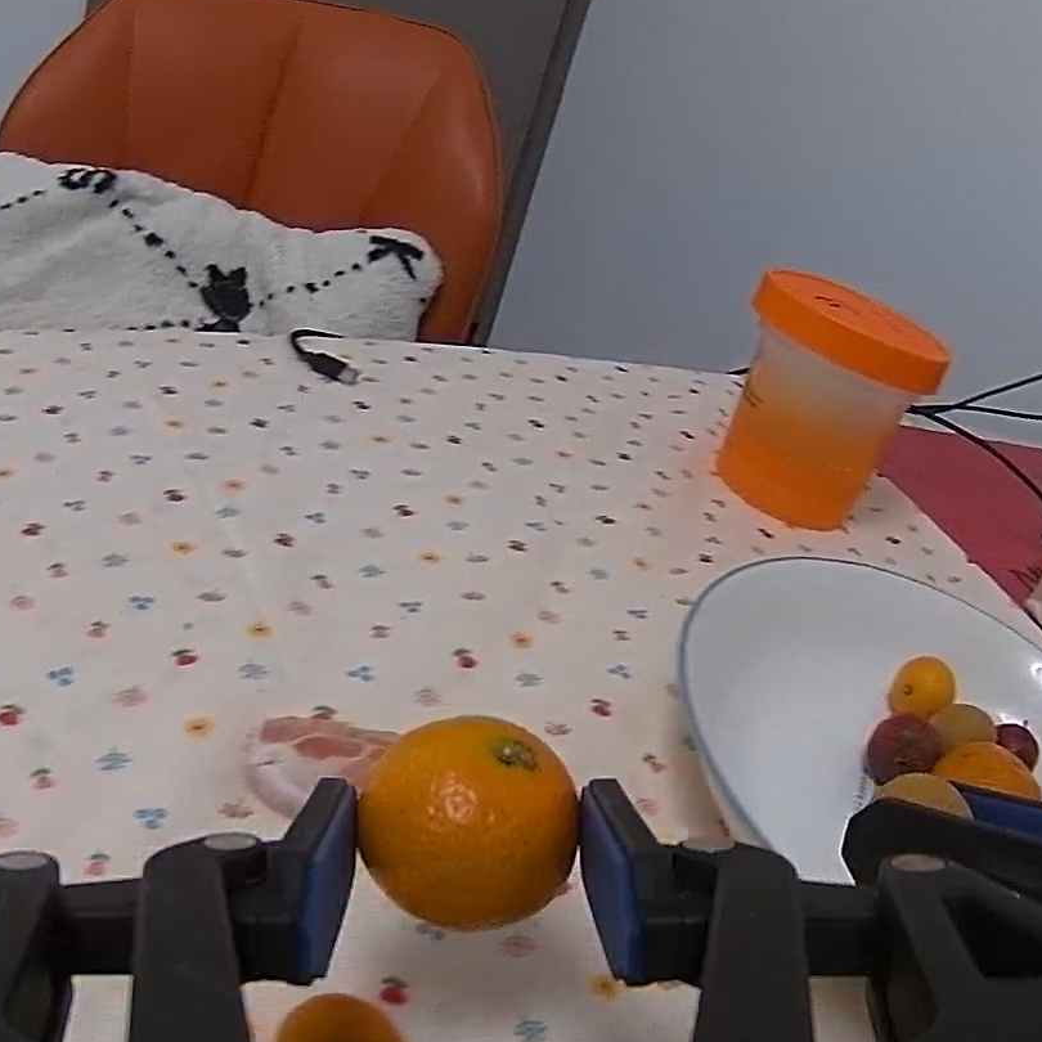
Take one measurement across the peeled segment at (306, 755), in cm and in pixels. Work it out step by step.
Actual size ≈ 3.6 cm
Edges: (246, 780), (373, 729)
Apparent size = √((373 - 246)² + (780 - 729)²) = 137 px
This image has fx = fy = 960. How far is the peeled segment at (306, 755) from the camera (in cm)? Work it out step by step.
Depth = focal length · actual size / apparent size = 960 · 3.6 / 137 = 25.2 cm
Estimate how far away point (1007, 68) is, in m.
0.869
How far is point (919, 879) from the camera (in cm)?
9.3
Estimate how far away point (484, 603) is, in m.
0.331
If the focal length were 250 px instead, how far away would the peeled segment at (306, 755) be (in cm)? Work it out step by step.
Depth = focal length · actual size / apparent size = 250 · 3.6 / 137 = 6.6 cm
